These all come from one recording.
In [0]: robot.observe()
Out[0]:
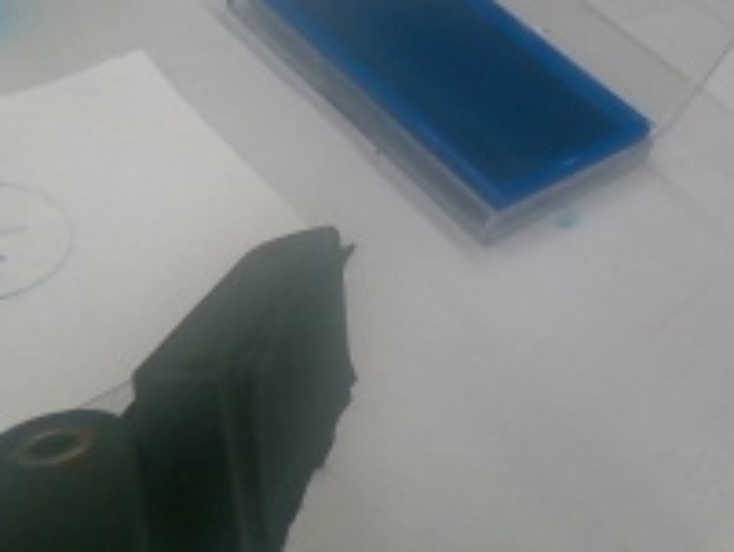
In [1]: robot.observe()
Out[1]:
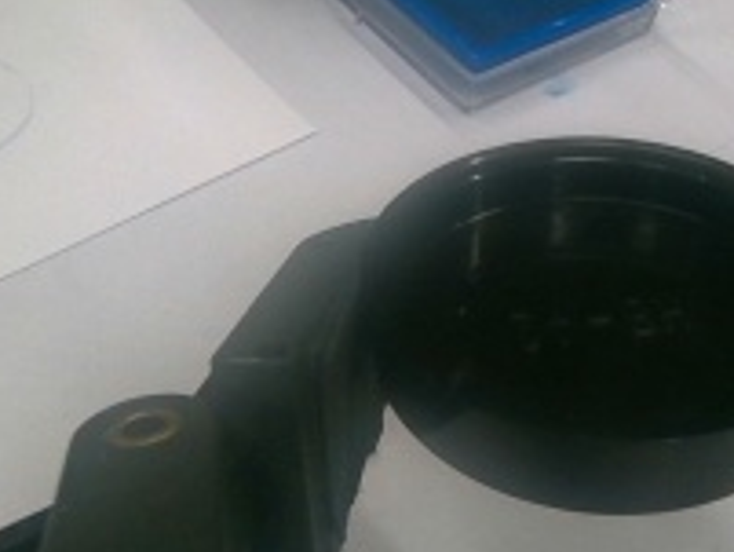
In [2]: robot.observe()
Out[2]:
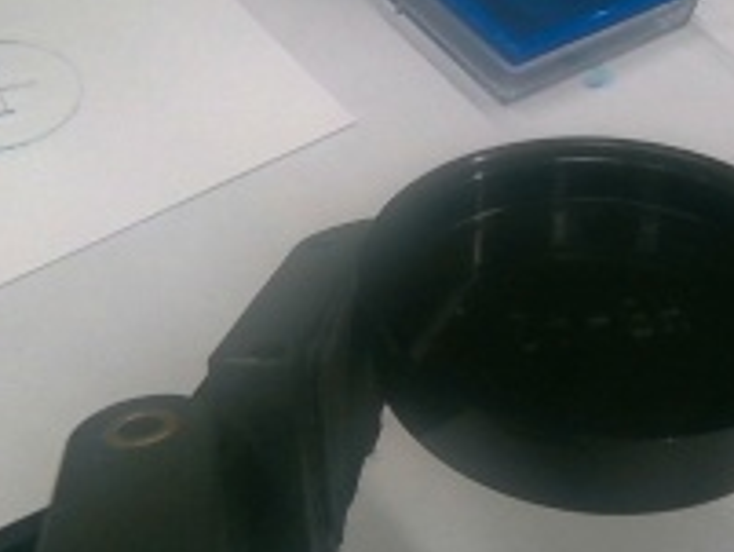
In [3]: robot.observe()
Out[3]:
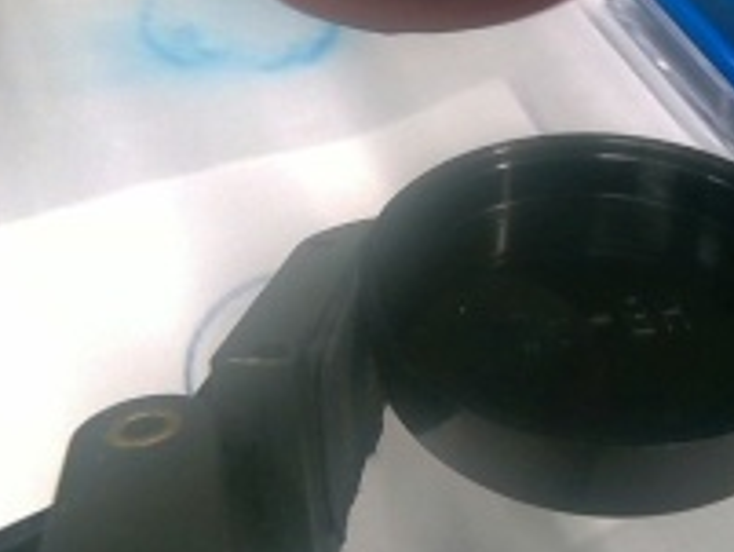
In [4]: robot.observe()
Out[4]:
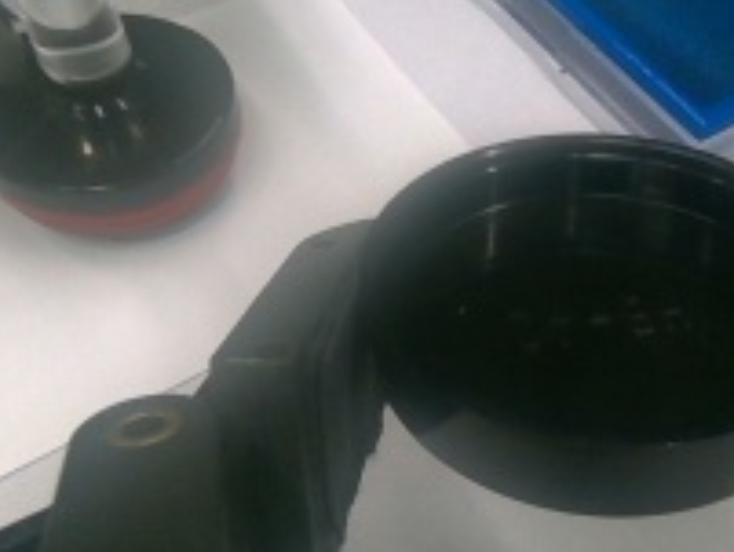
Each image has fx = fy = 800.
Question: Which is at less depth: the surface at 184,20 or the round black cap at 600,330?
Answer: round black cap at 600,330

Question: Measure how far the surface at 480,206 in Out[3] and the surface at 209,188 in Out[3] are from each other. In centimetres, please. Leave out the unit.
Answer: 8.6

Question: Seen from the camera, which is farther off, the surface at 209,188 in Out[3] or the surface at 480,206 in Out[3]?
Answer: surface at 209,188 in Out[3]

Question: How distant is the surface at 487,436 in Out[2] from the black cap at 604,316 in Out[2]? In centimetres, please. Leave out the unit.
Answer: 3.1

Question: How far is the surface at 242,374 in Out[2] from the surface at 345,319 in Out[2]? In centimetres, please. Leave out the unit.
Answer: 1.6

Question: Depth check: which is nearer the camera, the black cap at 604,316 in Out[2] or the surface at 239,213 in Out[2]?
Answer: black cap at 604,316 in Out[2]

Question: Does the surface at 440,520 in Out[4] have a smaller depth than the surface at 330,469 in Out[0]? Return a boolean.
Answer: True

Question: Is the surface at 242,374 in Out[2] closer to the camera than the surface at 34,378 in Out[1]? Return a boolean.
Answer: True

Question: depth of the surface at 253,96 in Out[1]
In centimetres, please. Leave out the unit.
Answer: 22.1

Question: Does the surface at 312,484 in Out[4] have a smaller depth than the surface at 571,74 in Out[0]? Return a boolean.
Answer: True

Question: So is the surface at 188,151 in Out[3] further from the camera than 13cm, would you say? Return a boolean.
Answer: True

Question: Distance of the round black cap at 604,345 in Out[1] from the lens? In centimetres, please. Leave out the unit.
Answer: 9.7

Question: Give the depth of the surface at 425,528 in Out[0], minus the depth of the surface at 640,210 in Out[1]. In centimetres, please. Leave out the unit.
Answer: 5.4

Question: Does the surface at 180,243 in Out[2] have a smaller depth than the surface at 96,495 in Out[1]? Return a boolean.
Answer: False

